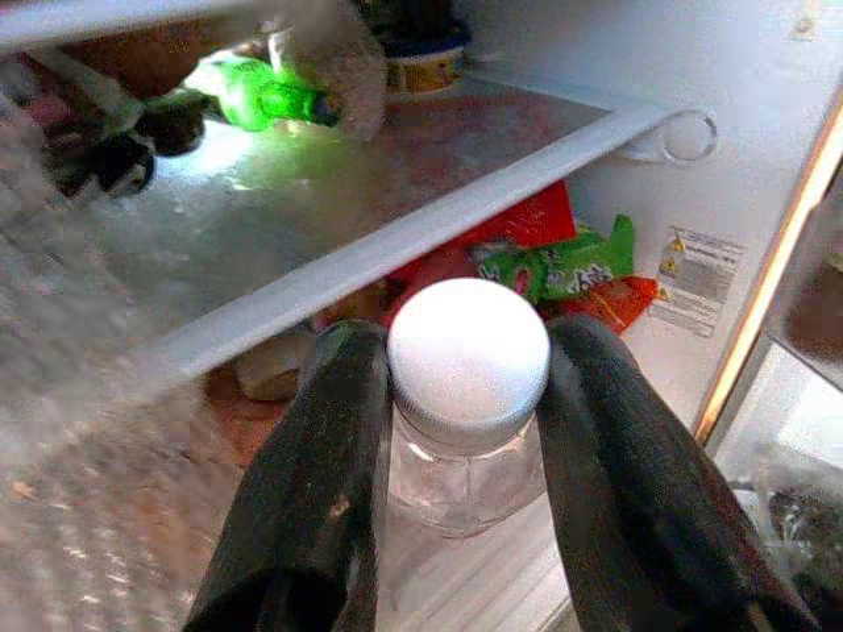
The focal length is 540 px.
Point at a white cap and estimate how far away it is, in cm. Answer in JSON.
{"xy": [469, 342], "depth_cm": 9.1}
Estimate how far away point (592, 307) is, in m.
0.490
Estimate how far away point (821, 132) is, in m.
0.370
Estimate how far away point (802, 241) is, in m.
0.334
